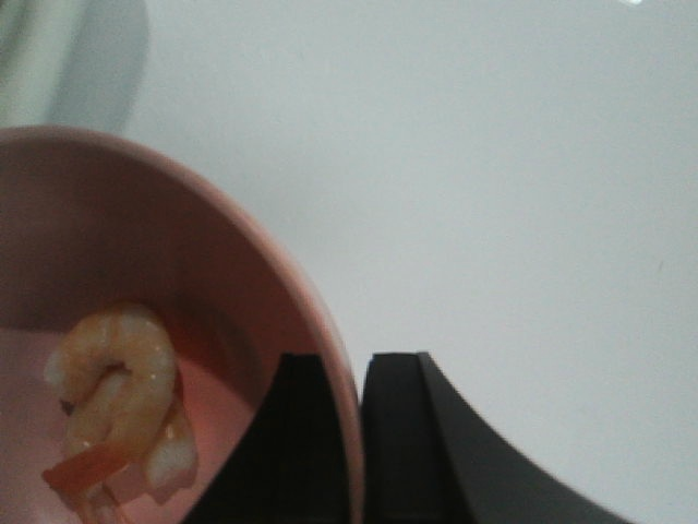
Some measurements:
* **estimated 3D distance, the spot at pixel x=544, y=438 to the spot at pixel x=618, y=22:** 25.9 centimeters
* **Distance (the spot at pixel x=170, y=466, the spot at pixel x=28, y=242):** 7.5 centimeters
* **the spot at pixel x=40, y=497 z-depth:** 15.7 centimeters
